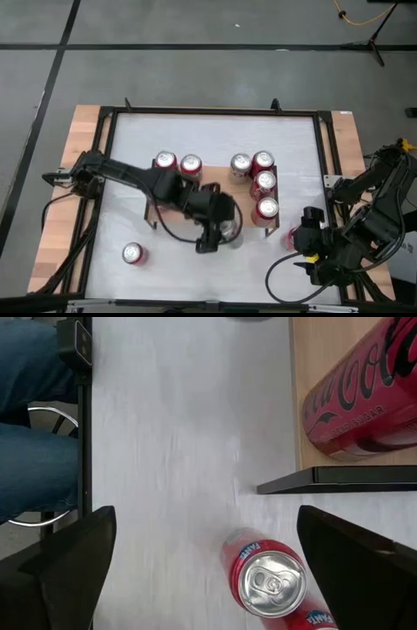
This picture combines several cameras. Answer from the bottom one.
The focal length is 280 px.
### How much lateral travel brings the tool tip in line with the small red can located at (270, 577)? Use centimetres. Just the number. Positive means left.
-5.9

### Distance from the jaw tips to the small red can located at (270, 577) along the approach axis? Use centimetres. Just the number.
8.6

